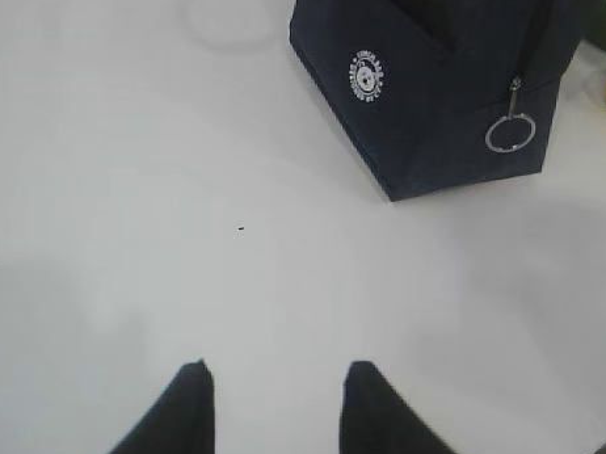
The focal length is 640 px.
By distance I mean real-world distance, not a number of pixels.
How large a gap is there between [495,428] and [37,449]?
25.4cm

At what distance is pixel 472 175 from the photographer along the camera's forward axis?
45.3 centimetres

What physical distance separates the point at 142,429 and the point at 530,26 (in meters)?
0.348

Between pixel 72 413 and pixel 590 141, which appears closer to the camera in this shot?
pixel 72 413

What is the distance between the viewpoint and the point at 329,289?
419 mm

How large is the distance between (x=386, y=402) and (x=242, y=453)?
0.273 metres

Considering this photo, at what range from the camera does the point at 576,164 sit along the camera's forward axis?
48.7 centimetres

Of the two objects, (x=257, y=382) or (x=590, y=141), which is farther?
(x=590, y=141)

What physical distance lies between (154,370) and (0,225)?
169mm

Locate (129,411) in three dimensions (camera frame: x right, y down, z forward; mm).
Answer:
(-100, 107, 367)

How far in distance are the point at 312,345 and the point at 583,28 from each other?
24.4cm

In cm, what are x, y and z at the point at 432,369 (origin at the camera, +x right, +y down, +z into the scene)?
(7.6, 8.4, 38.5)

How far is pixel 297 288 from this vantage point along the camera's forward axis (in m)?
0.420

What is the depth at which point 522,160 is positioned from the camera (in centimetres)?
45.4

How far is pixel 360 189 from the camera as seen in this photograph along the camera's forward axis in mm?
472

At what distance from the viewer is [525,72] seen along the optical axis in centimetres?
39.3

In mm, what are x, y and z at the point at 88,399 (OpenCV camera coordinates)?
(-126, 101, 371)

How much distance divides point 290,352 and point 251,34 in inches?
12.60

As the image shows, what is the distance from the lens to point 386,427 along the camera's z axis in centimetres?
9.3

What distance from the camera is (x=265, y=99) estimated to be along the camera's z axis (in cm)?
53.4
